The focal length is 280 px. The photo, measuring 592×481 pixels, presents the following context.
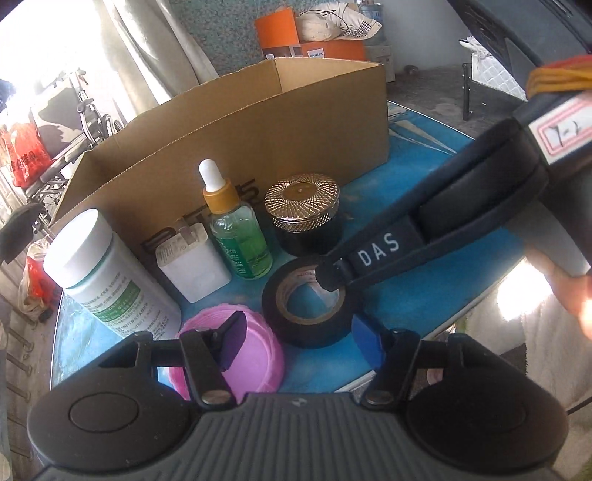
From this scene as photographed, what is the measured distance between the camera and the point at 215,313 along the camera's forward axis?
16.8 centimetres

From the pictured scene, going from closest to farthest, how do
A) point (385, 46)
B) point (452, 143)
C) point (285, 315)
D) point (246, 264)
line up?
point (285, 315) → point (246, 264) → point (452, 143) → point (385, 46)

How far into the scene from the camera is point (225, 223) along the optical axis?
0.174 meters

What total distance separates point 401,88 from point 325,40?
103.0cm

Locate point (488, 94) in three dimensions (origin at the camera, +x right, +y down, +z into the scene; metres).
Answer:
(1.538, -1.276, 1.577)

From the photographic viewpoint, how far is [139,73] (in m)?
0.921

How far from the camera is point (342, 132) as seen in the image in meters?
0.233

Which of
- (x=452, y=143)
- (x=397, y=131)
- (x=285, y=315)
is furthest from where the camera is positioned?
(x=397, y=131)

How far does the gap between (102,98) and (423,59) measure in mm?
2919

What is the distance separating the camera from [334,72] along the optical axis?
266 millimetres

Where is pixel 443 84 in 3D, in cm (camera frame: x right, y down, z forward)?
(124.2, -144.0, 182.3)

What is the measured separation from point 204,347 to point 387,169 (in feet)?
0.885

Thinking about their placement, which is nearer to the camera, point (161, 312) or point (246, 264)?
point (161, 312)

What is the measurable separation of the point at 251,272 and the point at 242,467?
0.168 metres

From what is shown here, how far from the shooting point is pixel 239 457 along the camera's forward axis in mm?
41

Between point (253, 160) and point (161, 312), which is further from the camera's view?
point (253, 160)

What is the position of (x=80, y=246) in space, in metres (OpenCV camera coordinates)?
(-0.113, -0.003, 0.110)

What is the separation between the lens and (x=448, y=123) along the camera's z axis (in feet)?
4.312

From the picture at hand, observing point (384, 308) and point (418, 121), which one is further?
point (418, 121)

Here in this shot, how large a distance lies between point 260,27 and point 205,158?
1666mm

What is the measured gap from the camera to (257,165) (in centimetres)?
20.7

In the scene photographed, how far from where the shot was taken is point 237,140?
18.5 centimetres

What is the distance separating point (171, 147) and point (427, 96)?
212.7 centimetres
